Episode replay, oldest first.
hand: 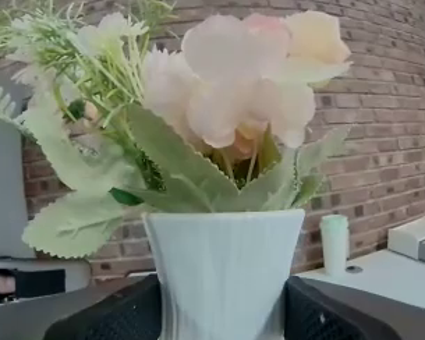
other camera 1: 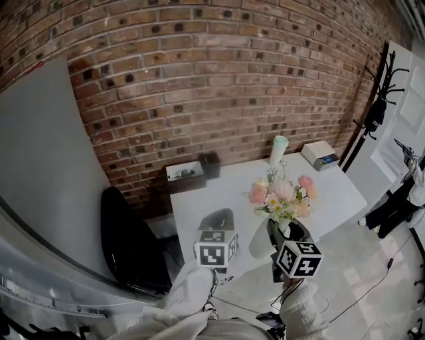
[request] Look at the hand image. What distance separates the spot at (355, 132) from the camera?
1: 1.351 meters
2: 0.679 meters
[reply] 2
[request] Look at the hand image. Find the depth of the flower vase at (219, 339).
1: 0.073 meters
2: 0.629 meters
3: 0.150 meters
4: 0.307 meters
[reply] 1
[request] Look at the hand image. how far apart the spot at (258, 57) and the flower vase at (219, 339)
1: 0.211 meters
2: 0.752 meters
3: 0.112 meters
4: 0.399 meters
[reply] 3
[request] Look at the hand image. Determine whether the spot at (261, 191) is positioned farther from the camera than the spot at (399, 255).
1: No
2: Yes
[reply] 1
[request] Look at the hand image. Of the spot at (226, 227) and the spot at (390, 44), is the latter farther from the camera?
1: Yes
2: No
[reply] 1
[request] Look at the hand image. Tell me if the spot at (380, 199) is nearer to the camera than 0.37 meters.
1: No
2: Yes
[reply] 1
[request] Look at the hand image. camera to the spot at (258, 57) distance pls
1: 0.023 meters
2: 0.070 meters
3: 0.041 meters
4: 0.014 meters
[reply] 2
